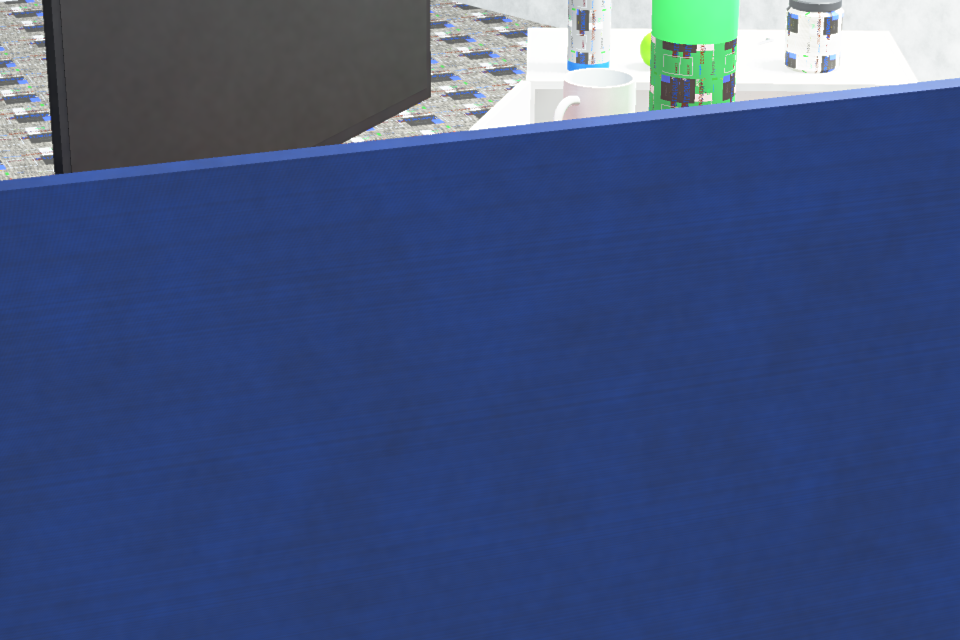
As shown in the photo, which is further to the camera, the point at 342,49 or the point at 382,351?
the point at 342,49

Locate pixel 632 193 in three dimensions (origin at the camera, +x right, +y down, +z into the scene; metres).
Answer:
(0.101, -0.084, 1.471)

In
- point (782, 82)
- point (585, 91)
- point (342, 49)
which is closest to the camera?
point (342, 49)

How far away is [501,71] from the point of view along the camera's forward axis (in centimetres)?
564.4

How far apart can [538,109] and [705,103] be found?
4.387 ft

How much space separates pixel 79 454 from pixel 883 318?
0.58m

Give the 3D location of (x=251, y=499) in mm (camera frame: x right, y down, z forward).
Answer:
(-149, 117, 1448)

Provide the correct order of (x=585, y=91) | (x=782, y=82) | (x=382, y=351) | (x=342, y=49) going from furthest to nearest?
(x=782, y=82) → (x=585, y=91) → (x=342, y=49) → (x=382, y=351)

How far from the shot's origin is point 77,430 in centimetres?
138.7

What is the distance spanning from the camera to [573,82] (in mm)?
2375

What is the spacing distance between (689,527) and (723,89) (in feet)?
2.52

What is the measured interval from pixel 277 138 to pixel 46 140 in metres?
3.36

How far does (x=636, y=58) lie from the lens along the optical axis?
334.8 centimetres

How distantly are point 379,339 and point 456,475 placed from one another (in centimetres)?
11.9

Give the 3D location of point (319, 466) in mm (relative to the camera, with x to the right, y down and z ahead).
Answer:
(-105, 96, 1458)

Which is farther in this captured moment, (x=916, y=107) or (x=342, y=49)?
(x=342, y=49)

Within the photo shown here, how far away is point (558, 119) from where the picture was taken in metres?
2.31

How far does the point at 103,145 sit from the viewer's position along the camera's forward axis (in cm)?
161.1

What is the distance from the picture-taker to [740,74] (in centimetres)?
326.5

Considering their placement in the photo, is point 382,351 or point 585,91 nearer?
point 382,351

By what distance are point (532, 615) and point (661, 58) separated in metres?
0.84

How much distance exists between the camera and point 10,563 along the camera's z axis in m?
1.40

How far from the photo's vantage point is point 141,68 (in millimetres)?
1638
